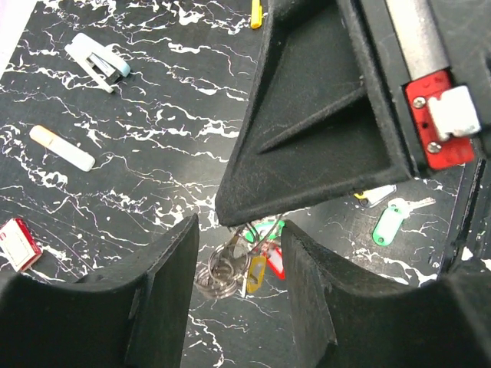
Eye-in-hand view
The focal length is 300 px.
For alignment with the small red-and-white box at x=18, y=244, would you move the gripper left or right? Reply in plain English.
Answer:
My answer: left.
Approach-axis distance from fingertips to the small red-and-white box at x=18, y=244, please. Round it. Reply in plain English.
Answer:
The small red-and-white box at x=18, y=244: 5 inches.
